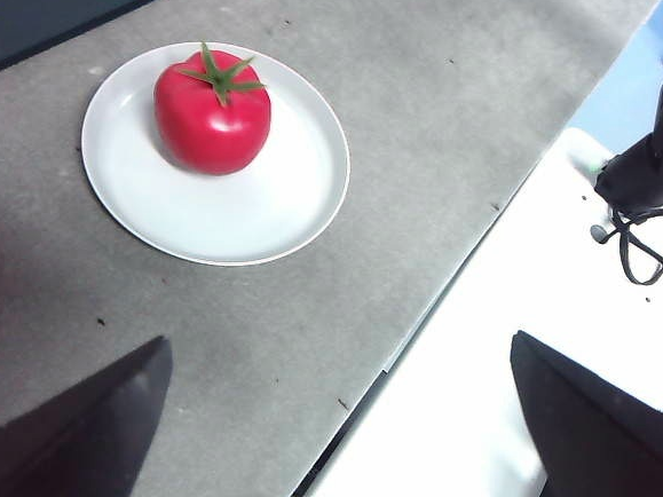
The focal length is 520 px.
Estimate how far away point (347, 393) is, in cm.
34.4
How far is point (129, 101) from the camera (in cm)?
37.8
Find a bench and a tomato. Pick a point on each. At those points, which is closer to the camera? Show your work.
Bench: pixel (426, 119), depth ≈ 47.7 cm
Tomato: pixel (214, 113), depth ≈ 32.8 cm
Compare the depths: 32.8 < 47.7
Closer: tomato
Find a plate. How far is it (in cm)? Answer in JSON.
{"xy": [255, 217], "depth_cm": 37.6}
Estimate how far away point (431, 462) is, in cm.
34.6
